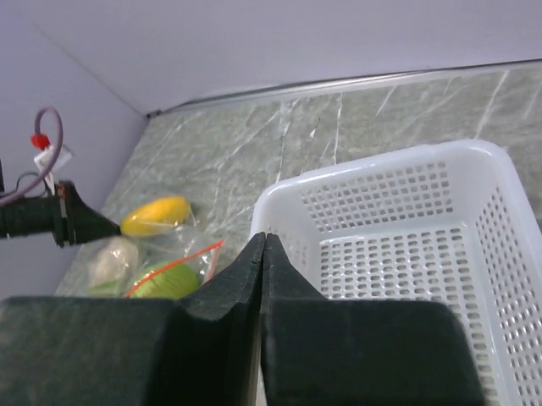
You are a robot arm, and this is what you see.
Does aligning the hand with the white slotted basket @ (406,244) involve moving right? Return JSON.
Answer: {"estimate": true}
